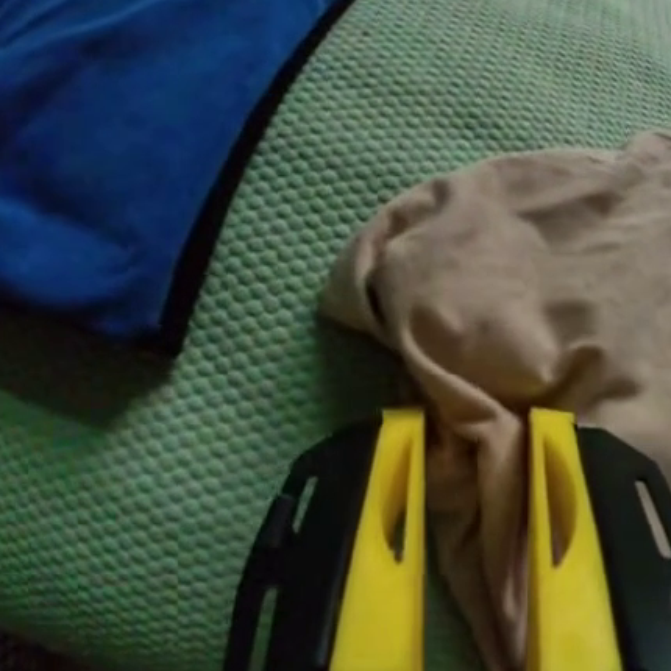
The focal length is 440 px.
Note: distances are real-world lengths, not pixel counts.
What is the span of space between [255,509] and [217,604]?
0.170 feet

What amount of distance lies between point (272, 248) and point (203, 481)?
113 mm

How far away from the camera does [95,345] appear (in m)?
0.22

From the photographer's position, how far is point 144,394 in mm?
209

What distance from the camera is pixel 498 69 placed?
0.817 ft

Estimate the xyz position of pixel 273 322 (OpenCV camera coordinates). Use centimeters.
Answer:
(-2.9, -0.7, 21.4)

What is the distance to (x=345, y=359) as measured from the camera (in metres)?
0.21

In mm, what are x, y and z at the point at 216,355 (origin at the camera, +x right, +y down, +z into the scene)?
(-57, 8, 212)

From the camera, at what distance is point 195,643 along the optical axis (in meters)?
0.19

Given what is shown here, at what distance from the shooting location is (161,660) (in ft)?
0.62

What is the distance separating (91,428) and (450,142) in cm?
23.4

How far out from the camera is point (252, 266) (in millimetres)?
220

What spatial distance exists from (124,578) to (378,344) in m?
0.17

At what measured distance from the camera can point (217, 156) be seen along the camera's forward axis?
200 millimetres

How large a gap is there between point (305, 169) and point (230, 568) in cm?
19.6

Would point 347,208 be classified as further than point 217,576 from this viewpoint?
Yes

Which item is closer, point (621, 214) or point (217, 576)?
point (217, 576)

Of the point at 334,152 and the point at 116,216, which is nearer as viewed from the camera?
the point at 116,216

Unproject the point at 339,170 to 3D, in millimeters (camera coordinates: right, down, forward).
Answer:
(-2, -85, 228)

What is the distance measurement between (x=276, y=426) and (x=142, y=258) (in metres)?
0.09

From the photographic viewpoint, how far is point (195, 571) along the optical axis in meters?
0.19
